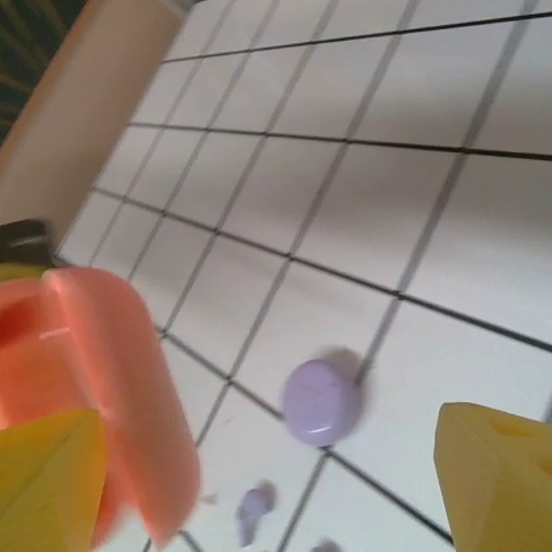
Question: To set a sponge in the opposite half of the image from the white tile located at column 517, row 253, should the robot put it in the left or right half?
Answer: left

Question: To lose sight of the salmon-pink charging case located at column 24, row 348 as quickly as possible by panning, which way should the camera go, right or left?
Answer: right

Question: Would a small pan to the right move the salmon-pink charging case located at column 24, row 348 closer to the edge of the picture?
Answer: yes

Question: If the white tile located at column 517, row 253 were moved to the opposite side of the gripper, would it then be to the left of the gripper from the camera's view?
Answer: yes

